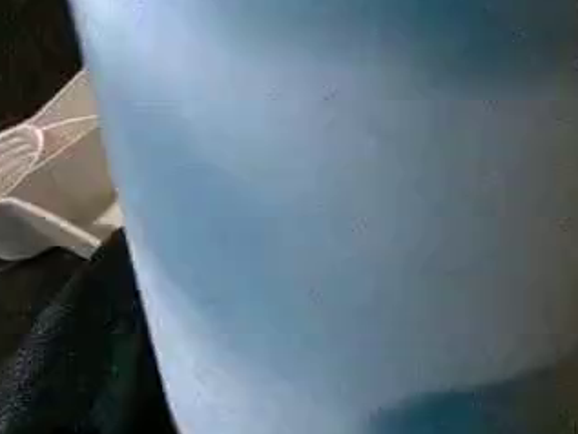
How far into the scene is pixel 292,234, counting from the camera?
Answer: 5.6 cm
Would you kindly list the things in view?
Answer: A large bluish surface, a pale object, dark material
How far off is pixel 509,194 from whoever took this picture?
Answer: 5.3 cm
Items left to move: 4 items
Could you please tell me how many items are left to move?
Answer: 4 items
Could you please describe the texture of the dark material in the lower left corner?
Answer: It looks dark and slightly grainy, a bit like fabric or leather.
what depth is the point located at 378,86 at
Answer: 4.9 cm
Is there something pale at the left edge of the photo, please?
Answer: Yes, there is.
